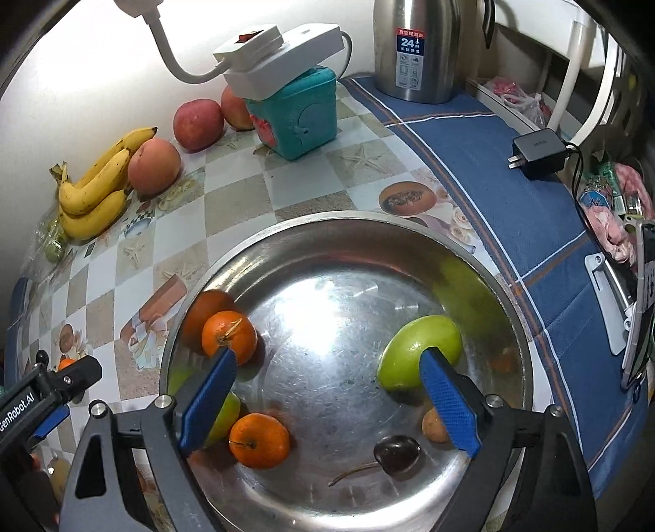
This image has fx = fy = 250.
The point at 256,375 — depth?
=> approximately 6 inches
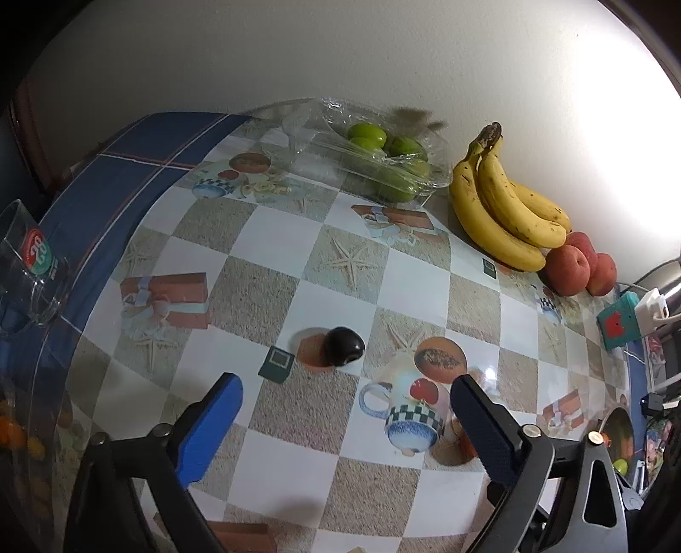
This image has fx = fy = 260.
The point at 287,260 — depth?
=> approximately 9 inches
